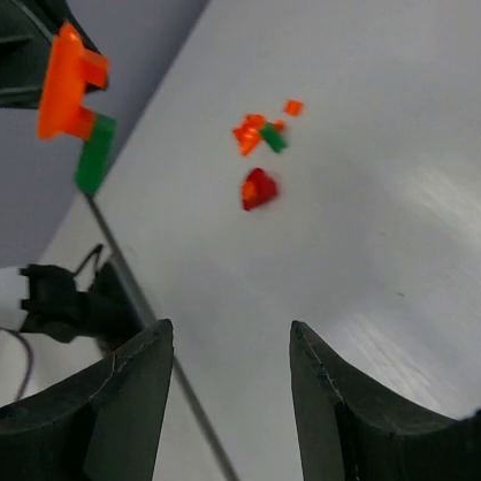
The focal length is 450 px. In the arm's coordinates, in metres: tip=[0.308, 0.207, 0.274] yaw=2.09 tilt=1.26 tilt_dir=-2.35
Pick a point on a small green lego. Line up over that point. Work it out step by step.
Small green lego: pixel (92, 167)
Spot straight below the gripper: (463, 373)
Offset right in the image ≈ -0.078 m
Offset up in the image ≈ 0.084 m
Image right, in the arm's axes = (cos(yaw), sin(yaw)) = (cos(2.09), sin(2.09)) = (-0.496, 0.868)
Image up, in the arm's axes = (-sin(yaw), cos(yaw)) = (-0.868, -0.496)
Move = offset right × image right + offset up × image up = -0.078 × (-0.496, 0.868) + 0.084 × (-0.868, -0.496) = (-0.034, -0.109) m
Target = tip + move = (0.308, 0.207) + (-0.034, -0.109) = (0.274, 0.098) m
Distance to move = √((-0.034)² + (-0.109)²) = 0.114 m
Already lined up (within 0.02 m)? 0.114 ≥ 0.02, so no
